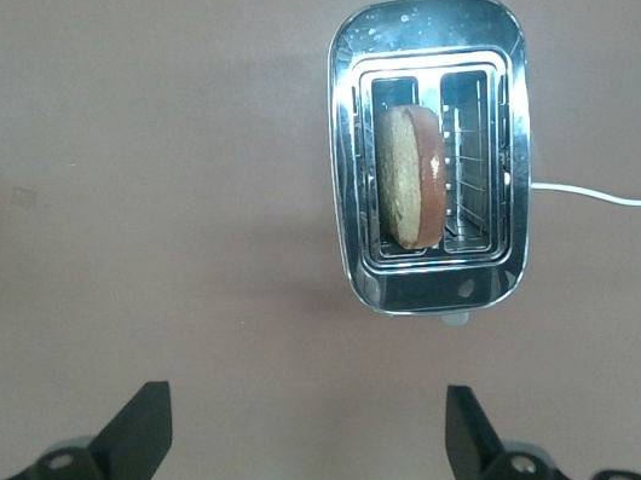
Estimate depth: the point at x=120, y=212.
approximately 22.7 inches
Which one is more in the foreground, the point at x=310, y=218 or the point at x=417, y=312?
the point at x=417, y=312
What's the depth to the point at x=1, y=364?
approximately 24.9 inches
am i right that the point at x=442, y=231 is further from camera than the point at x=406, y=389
no
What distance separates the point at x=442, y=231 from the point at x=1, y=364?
approximately 24.0 inches
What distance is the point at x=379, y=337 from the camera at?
approximately 23.2 inches
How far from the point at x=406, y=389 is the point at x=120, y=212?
approximately 16.5 inches
